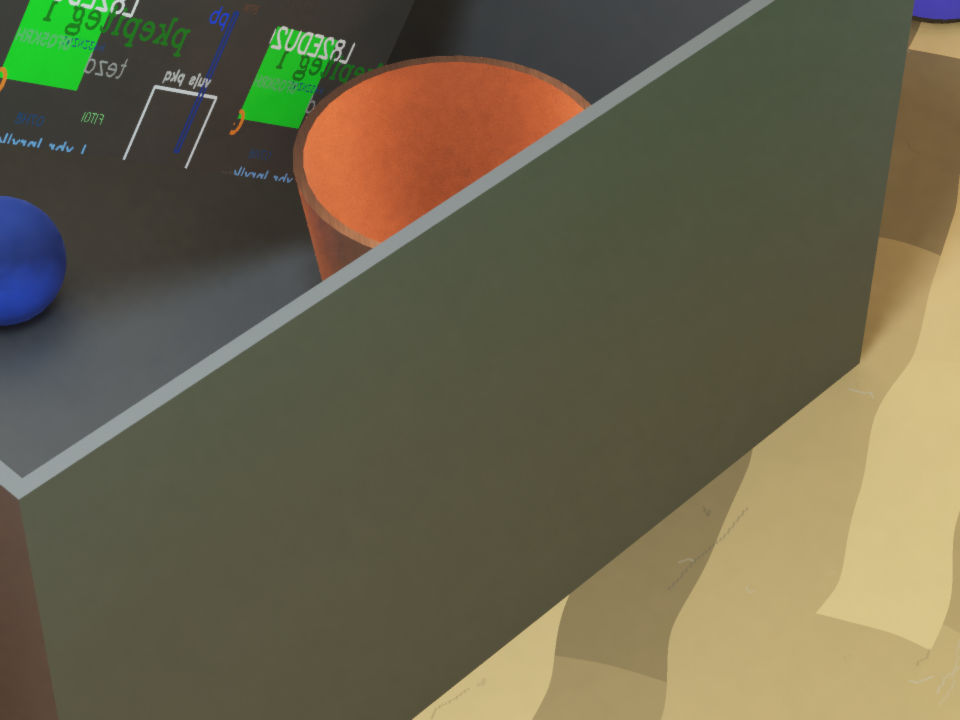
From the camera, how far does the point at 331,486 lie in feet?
1.951

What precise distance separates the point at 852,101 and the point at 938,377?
0.402 ft

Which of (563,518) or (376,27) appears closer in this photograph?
(563,518)

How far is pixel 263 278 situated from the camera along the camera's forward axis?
0.805 meters

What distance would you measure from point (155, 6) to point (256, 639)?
173mm

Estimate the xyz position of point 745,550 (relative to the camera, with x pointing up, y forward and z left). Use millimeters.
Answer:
(-55, 728, -76)

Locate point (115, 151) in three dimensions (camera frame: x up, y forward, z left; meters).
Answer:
(0.056, 0.682, 0.098)

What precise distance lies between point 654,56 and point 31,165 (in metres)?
0.216

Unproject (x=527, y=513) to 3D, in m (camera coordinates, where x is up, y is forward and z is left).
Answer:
(-0.041, 0.673, -0.013)

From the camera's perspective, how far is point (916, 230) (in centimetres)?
82.8

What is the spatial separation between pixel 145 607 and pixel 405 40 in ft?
1.132

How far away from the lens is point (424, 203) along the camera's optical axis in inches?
30.16

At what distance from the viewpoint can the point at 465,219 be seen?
579 millimetres

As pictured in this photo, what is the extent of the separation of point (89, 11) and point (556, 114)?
5.97 inches

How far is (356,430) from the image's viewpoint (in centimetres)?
59.0

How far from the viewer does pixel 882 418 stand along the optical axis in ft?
2.513

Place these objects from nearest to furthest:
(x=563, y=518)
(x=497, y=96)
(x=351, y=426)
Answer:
(x=351, y=426), (x=563, y=518), (x=497, y=96)

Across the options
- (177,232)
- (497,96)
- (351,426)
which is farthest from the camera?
(177,232)

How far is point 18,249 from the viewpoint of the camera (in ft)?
2.505

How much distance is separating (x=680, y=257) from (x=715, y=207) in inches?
0.63

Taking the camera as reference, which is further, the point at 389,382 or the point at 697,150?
the point at 697,150

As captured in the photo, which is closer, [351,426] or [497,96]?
[351,426]

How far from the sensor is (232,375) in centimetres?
54.3
